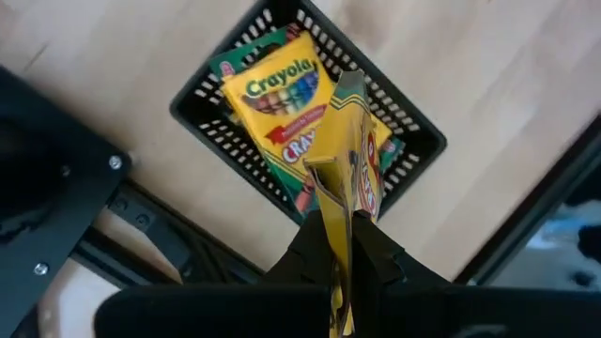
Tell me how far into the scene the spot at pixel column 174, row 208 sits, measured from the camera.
Maybe 10.3 in.
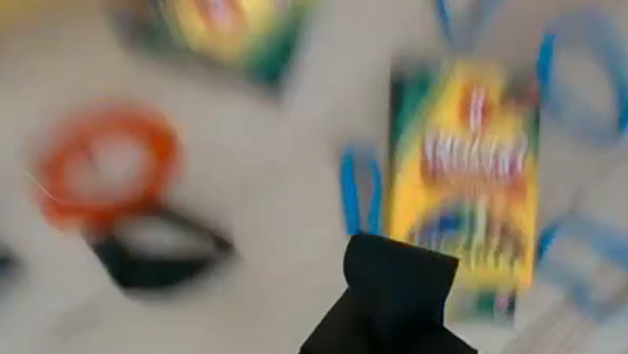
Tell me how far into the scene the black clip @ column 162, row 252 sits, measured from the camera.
Maybe 8.4 in.
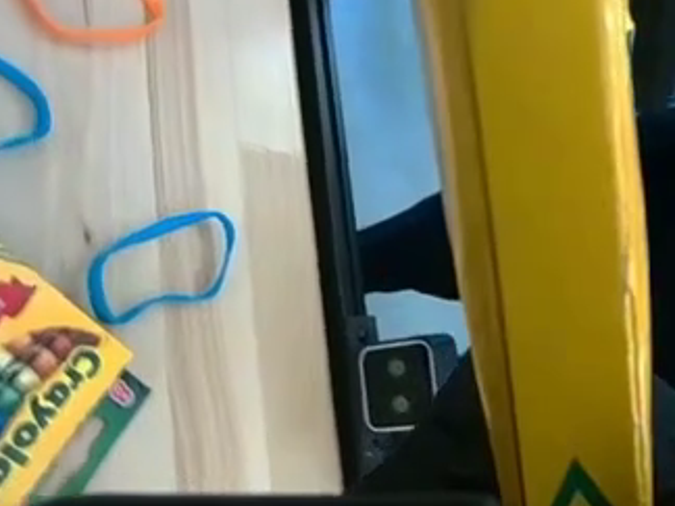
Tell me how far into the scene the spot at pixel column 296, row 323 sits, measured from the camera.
Maybe 13.6 in.
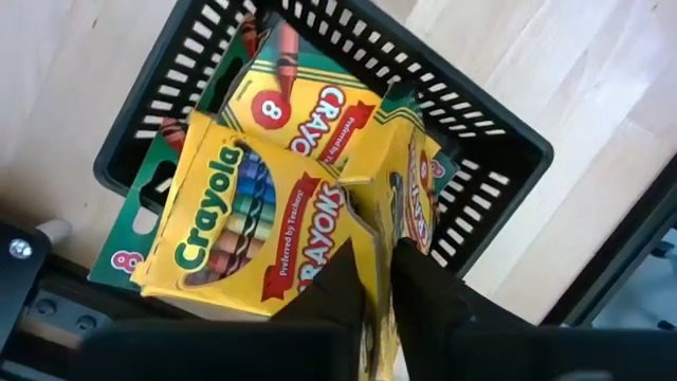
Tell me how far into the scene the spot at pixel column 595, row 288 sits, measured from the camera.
Maybe 9.2 in.
